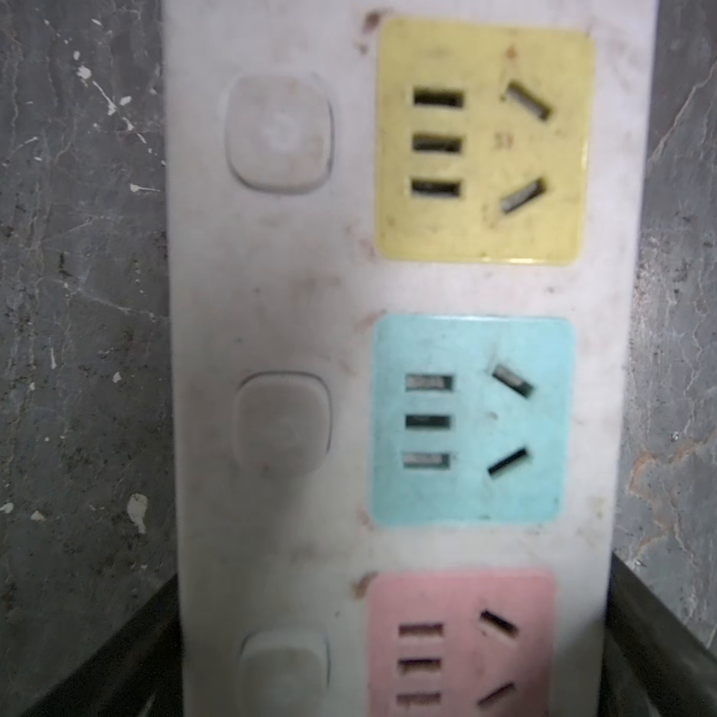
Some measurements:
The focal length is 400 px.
- the yellow socket at 481,143 sideways distance from gripper: right 1 centimetre
- EE-frame vertical error the blue socket at 472,421: up 5 centimetres
- up/down move to align with the yellow socket at 481,143 (tool frame): up 9 centimetres
- the blue socket at 472,421 side relative to gripper (left/right): right
